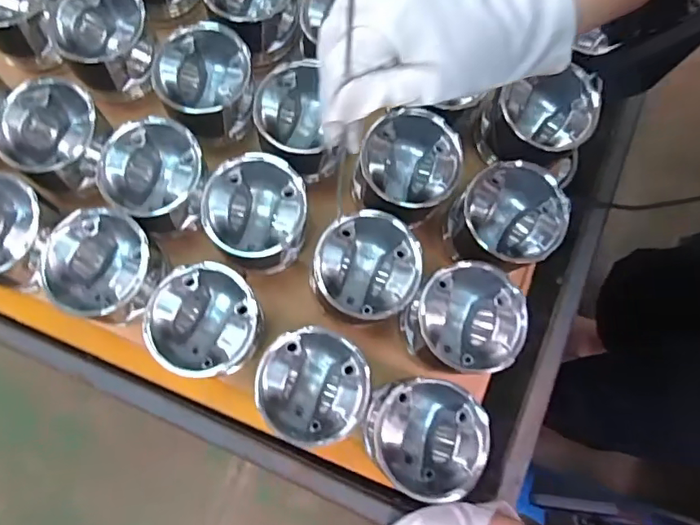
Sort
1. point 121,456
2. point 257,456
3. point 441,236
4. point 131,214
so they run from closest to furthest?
point 131,214 < point 257,456 < point 441,236 < point 121,456

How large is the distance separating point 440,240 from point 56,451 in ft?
3.12

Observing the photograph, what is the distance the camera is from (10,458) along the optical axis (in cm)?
101.9

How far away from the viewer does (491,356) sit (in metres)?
0.46

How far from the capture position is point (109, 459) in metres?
1.05

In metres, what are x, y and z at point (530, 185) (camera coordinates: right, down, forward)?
(0.168, -0.072, 0.504)

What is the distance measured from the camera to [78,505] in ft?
3.29

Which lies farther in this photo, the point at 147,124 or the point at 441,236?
the point at 441,236

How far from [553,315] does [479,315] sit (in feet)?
0.37

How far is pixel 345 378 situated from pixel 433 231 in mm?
187

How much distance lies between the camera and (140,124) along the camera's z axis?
46.3cm

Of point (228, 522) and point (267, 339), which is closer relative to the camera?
point (267, 339)

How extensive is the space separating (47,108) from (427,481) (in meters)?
0.49

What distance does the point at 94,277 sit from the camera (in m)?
0.46

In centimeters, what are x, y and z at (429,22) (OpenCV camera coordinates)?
(4.1, -12.4, 27.2)

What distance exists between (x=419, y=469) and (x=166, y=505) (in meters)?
0.79

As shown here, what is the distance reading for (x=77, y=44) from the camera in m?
0.50

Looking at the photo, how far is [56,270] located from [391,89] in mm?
336

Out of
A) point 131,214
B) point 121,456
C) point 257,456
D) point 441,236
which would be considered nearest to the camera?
point 131,214

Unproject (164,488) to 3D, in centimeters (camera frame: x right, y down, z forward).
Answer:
(-38.7, 47.1, 105.7)

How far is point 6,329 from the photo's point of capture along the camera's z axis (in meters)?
0.48

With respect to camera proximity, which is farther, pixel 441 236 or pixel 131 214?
pixel 441 236

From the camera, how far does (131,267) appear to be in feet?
1.44
